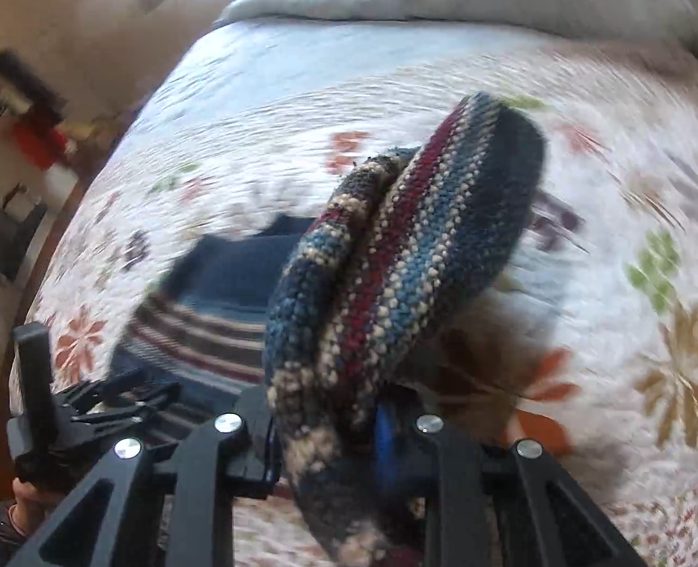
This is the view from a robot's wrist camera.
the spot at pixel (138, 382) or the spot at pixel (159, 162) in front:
the spot at pixel (138, 382)
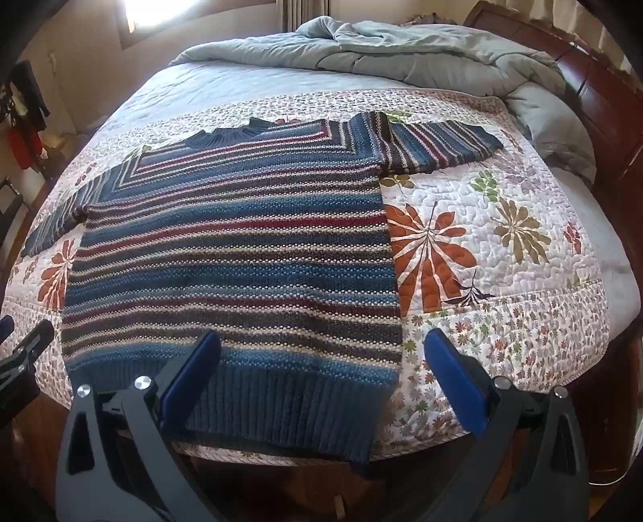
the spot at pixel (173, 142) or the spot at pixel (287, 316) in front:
the spot at pixel (287, 316)
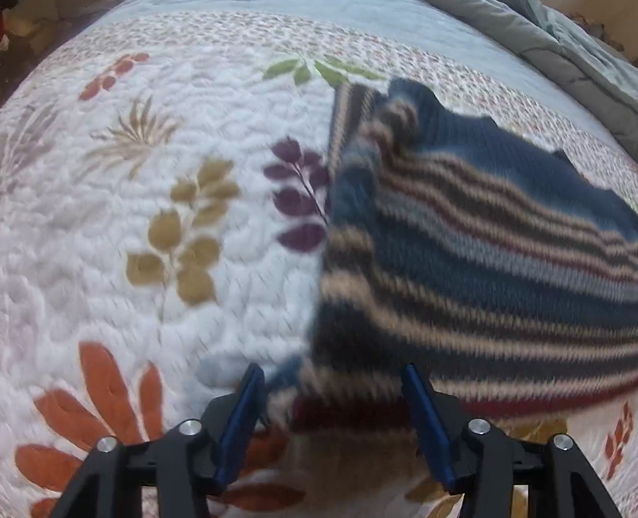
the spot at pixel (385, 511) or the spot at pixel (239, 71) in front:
the spot at pixel (385, 511)
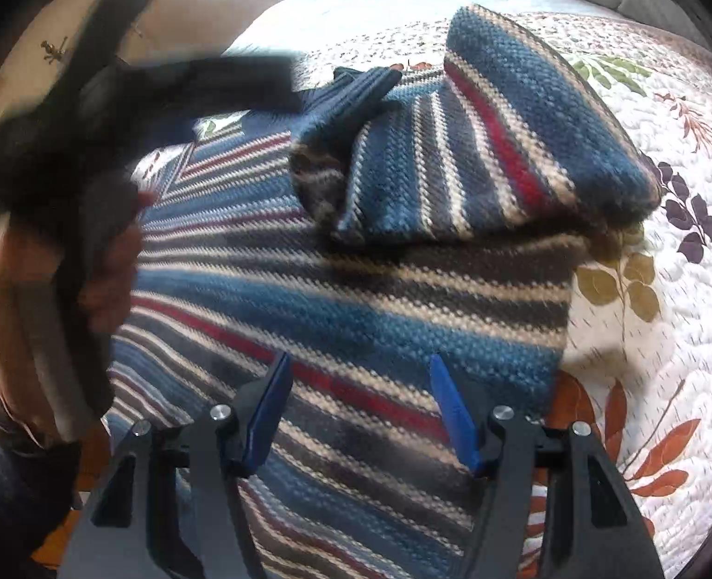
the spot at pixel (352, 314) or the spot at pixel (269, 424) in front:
the spot at pixel (269, 424)
